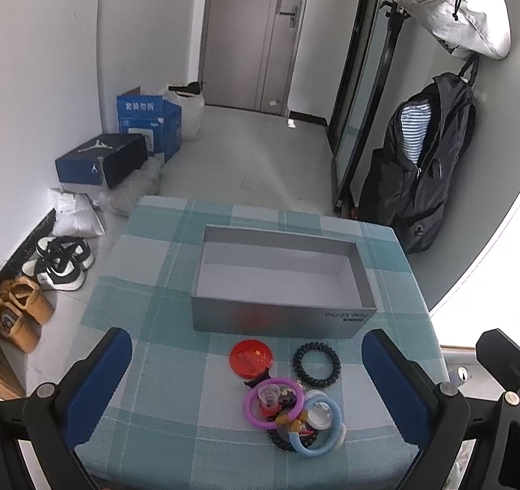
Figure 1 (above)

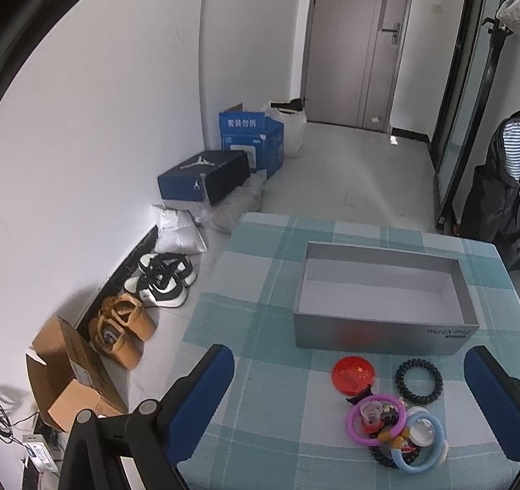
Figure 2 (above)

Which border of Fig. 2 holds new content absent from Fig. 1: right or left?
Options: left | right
left
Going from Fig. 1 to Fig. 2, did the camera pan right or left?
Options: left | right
left
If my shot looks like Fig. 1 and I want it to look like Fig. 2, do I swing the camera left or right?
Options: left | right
left
